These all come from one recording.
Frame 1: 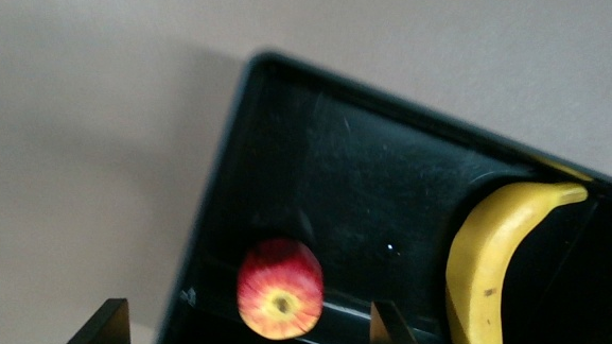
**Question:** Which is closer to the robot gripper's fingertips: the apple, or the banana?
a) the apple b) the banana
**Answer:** a

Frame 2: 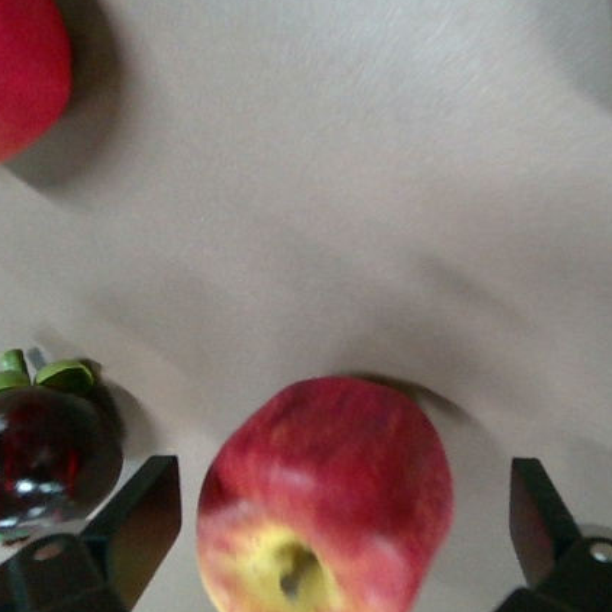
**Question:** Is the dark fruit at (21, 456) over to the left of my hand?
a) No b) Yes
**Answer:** b

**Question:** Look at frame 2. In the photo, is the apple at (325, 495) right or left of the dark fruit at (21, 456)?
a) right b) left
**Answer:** a

